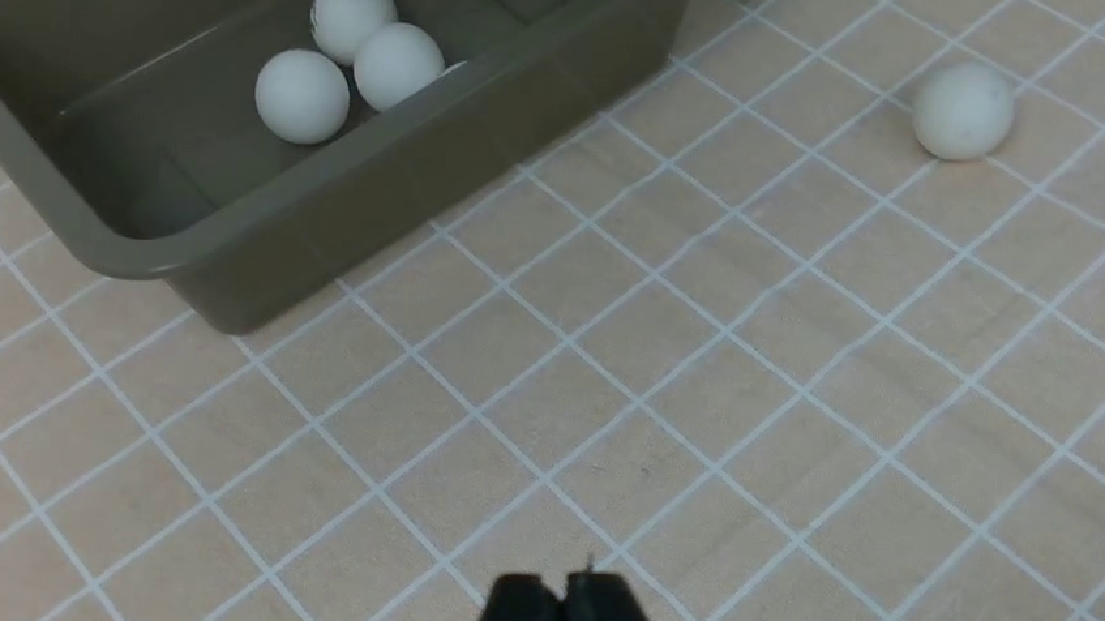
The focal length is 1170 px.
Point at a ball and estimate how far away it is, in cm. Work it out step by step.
Position in the image: (962, 102)
Edges: (963, 64), (963, 159)
Size in the image = 159 - 64 = 95 px
Real size: about 3.8 cm
Depth = focal length * real size / size in the image = 1170 * 3.8 / 95 = 46.8 cm
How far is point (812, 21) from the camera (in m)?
0.557
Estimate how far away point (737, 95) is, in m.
0.532
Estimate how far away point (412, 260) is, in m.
0.488
